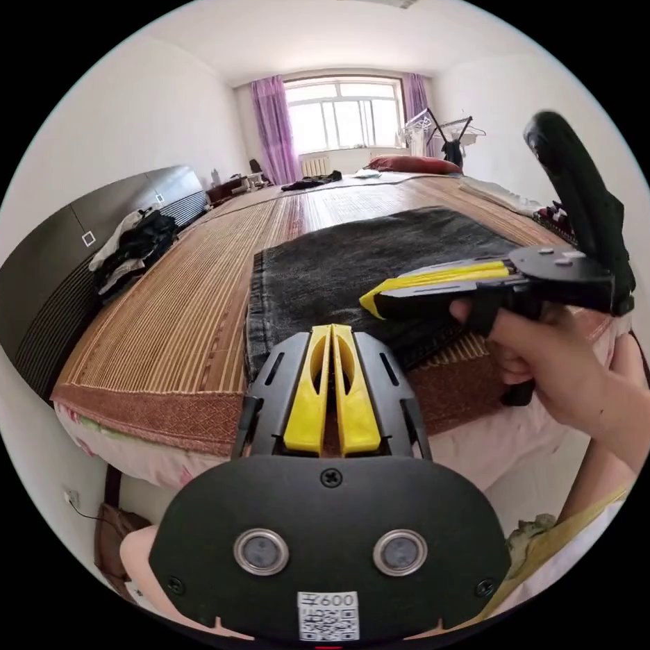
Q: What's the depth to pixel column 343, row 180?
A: approximately 152.0 cm
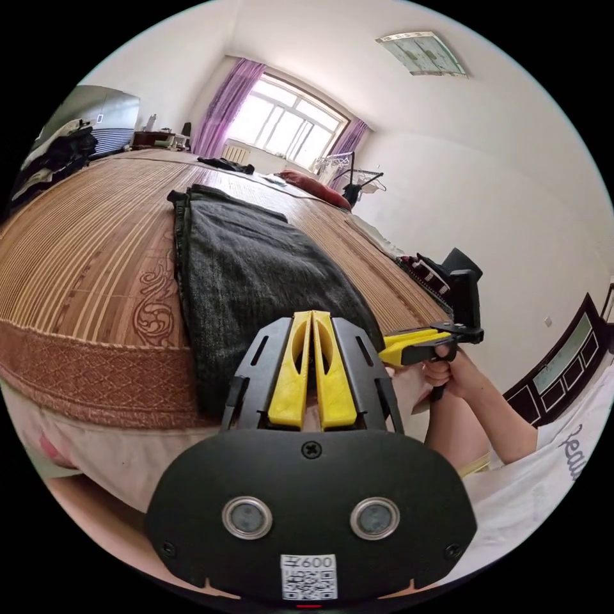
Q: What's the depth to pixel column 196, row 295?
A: approximately 17.9 cm
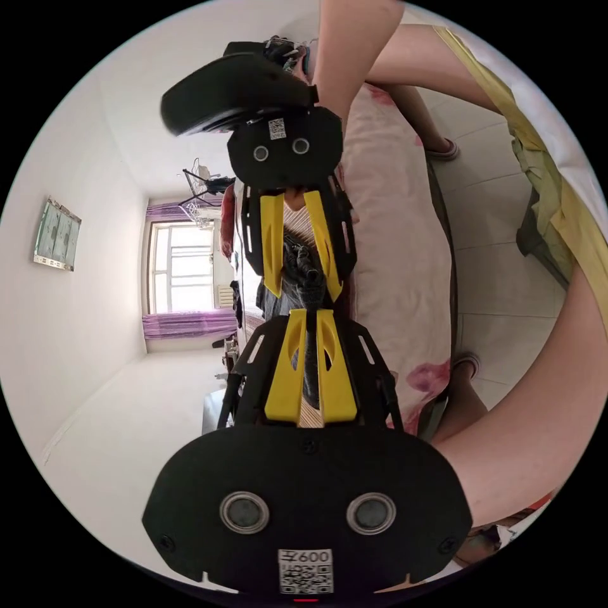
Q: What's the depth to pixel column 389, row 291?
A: approximately 31.5 cm
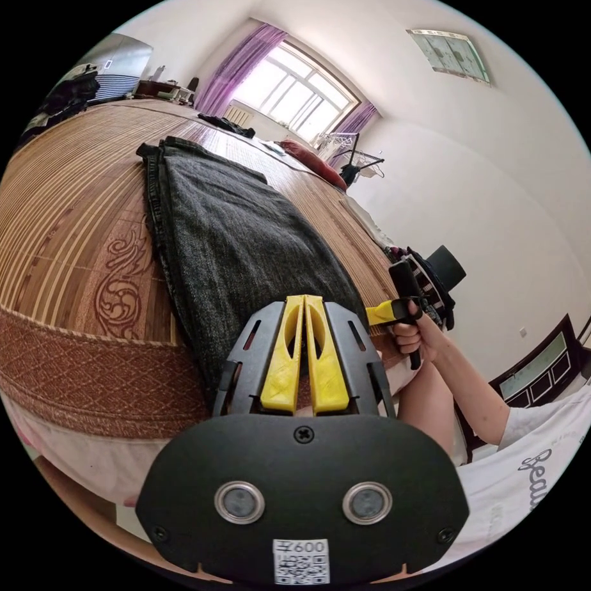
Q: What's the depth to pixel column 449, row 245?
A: approximately 274.4 cm
